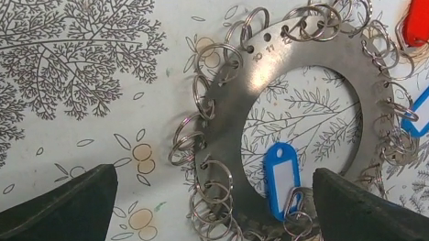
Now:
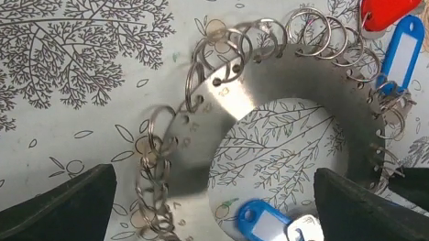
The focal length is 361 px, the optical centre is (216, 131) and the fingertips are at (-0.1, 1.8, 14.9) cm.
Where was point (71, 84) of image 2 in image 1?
[74, 98]
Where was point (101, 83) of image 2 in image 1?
[101, 97]
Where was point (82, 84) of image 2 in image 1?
[83, 98]
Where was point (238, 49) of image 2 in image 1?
[227, 63]
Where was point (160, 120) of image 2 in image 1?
[155, 130]
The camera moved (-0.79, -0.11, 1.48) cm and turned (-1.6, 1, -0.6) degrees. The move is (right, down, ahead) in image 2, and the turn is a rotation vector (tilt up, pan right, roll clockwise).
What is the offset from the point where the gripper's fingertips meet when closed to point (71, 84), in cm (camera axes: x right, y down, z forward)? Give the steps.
Same point in image 1: (74, 98)
Lens distortion: small
Corrected for the turn = (74, 98) rotated by (1.6, -1, 0.6) degrees = (67, 86)
Disparity in x = 67 - 71 = -4 px, too small to triangulate
Estimated depth ~ 14.4 cm
Right of the camera = (x - centre x) * depth / focal length = (71 - 216) * 14.4 / 361 = -5.8 cm
Down from the camera = (y - centre y) * depth / focal length = (84 - 131) * 14.4 / 361 = -1.9 cm
Offset = (right, down, depth) - fingertips = (-5.8, -1.9, 14.4) - (-0.1, 1.8, 14.9) = (-5.7, -3.7, -0.5) cm
Between the fingers? no
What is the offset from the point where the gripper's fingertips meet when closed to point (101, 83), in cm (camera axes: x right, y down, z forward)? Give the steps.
Same point in image 1: (101, 97)
Lens distortion: small
Corrected for the turn = (101, 97) rotated by (1.6, -1, 0.6) degrees = (94, 85)
Disparity in x = 94 - 101 = -7 px, too small to triangulate
Estimated depth ~ 14.9 cm
Right of the camera = (x - centre x) * depth / focal length = (101 - 216) * 14.9 / 361 = -4.7 cm
Down from the camera = (y - centre y) * depth / focal length = (83 - 131) * 14.9 / 361 = -2.0 cm
Offset = (right, down, depth) - fingertips = (-4.7, -2.0, 14.9) - (-0.1, 1.8, 14.9) = (-4.6, -3.8, 0.0) cm
Between the fingers? no
